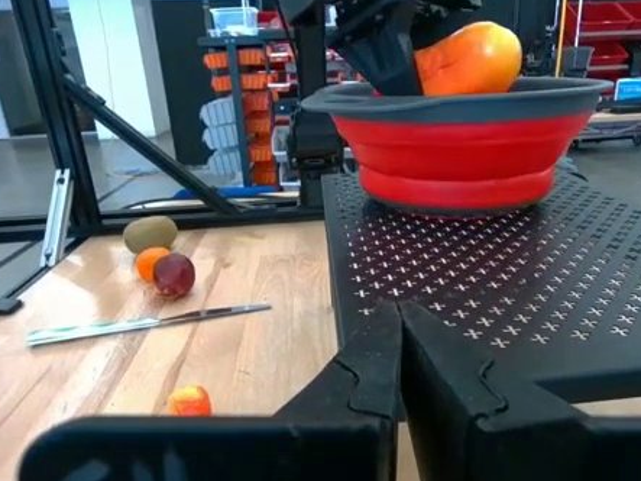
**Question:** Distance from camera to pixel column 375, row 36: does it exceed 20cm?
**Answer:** Yes

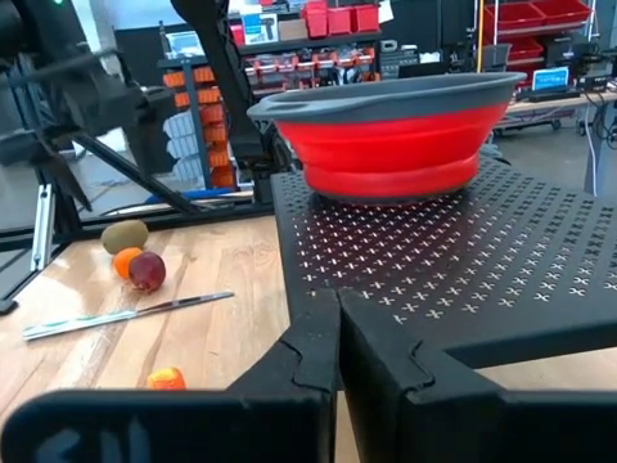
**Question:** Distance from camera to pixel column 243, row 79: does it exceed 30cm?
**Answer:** Yes

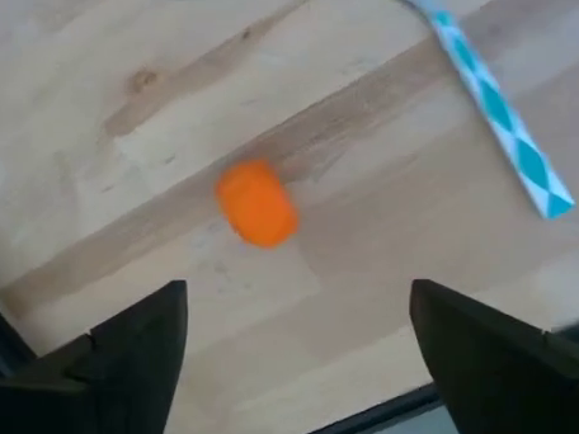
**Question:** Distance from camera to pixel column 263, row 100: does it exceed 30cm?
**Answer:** No

